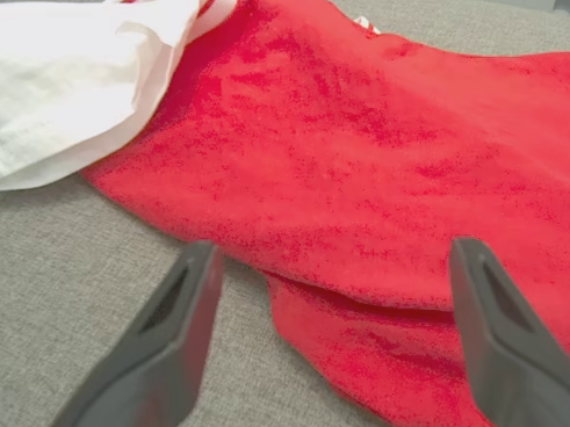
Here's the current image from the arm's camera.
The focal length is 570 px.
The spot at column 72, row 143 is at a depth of 23.7 centimetres.
